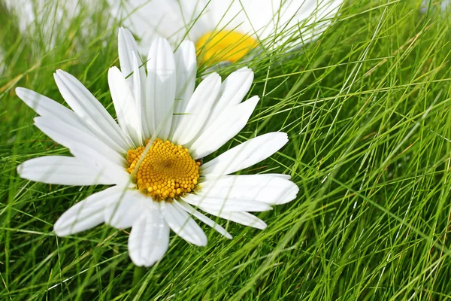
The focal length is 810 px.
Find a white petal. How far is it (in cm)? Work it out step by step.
Position in the image: (160, 89)
Endpoints: (158, 137), (161, 38)
Size in pixels = sqrt((161 - 158)^2 + (137 - 38)^2) = 99 px
Physical size: about 2.4 cm
Depth = focal length * physical size / size in pixels = 810 * 2.4 / 99 = 19.6 cm
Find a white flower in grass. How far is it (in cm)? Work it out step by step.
Position in the image: (158, 150)
Endpoints: (36, 126), (298, 189)
Size in pixels = sqrt((298 - 36)^2 + (189 - 126)^2) = 269 px
Physical size: about 6.2 cm
Depth = focal length * physical size / size in pixels = 810 * 6.2 / 269 = 18.7 cm
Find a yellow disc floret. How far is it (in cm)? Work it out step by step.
Position in the image: (164, 170)
Endpoints: (127, 161), (198, 177)
Size in pixels = sqrt((198 - 127)^2 + (177 - 161)^2) = 73 px
Physical size: about 1.7 cm
Depth = focal length * physical size / size in pixels = 810 * 1.7 / 73 = 18.9 cm
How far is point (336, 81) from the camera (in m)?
0.252
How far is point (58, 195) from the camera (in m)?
0.207
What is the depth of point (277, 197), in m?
0.179
